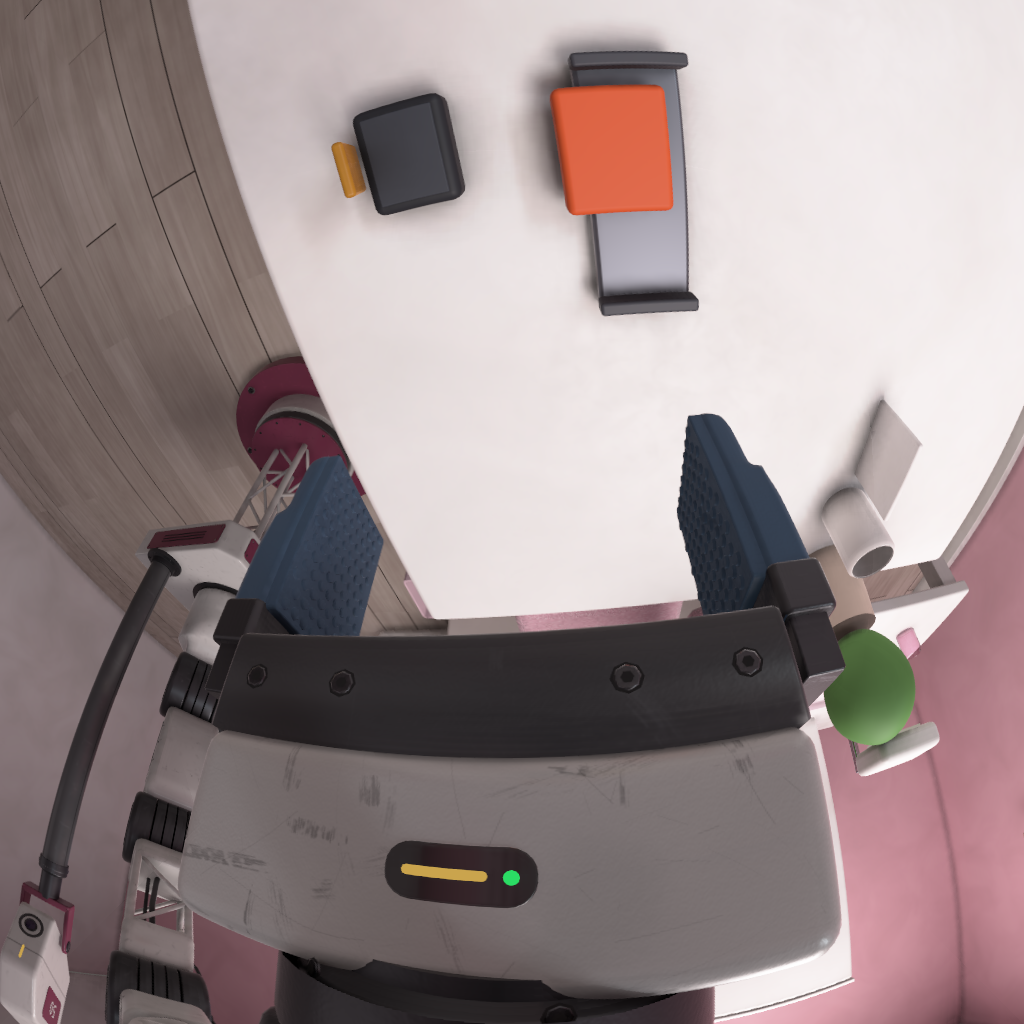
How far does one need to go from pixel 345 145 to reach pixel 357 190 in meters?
0.033

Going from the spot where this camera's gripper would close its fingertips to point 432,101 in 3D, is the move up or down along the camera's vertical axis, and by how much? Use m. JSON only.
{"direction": "up", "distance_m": 0.281}

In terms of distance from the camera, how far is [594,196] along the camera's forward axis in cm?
27.2

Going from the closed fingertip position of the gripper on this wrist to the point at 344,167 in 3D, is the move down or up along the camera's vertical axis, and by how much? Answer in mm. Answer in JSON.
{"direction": "up", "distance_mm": 204}

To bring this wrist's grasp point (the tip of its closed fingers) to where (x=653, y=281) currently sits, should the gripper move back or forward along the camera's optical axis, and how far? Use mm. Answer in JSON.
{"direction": "forward", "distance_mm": 212}

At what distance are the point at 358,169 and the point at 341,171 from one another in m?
0.047

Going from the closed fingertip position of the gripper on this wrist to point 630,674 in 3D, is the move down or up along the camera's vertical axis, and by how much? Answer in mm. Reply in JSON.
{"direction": "down", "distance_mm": 30}

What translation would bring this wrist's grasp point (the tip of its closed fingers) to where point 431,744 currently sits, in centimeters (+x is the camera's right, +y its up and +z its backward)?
(-1.2, -4.0, 7.4)

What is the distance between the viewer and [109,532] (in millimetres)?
1866

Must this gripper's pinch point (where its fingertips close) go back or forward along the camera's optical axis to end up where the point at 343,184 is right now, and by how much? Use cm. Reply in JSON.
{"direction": "forward", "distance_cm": 9.2}

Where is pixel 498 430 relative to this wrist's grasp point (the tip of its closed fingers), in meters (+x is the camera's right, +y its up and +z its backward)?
(-0.016, 0.079, -0.353)

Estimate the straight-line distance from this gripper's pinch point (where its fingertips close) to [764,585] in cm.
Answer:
7.5

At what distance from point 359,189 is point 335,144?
0.134 feet

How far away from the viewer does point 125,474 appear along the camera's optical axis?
1559 mm

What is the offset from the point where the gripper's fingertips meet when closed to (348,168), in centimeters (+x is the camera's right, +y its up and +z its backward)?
(-10.2, 20.5, -8.6)

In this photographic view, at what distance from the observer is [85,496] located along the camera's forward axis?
166.9 cm

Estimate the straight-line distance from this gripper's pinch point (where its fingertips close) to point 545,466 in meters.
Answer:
0.390

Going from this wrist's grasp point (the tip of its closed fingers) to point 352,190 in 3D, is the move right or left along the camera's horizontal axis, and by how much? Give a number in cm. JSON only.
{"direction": "left", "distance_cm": 10.1}

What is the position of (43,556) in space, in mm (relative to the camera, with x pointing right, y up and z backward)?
(-3038, -289, -1872)

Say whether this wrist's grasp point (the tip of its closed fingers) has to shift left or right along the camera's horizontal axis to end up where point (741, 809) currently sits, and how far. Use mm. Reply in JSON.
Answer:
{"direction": "right", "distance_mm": 27}
